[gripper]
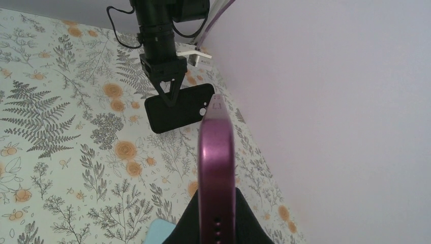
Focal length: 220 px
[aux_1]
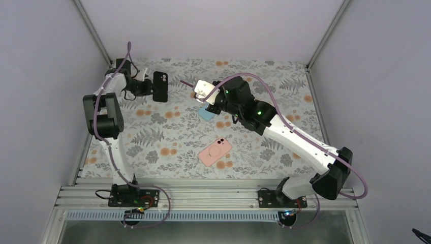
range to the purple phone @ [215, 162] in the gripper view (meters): 0.062
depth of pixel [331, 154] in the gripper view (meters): 0.513
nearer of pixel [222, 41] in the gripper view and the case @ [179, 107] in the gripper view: case @ [179, 107] in the gripper view
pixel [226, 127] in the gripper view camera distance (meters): 0.066
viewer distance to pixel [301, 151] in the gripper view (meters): 0.570
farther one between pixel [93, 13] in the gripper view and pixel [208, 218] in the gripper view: pixel [93, 13] in the gripper view
